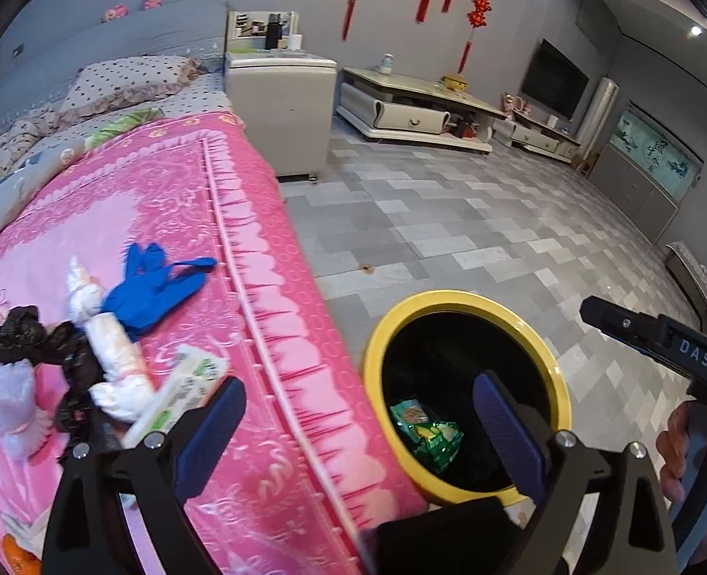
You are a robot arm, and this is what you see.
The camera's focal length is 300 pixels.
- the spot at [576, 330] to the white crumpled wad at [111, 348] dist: 149.2 centimetres.
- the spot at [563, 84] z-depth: 257.2 centimetres.
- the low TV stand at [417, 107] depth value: 179.5 centimetres.
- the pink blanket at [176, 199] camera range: 33.7 centimetres.
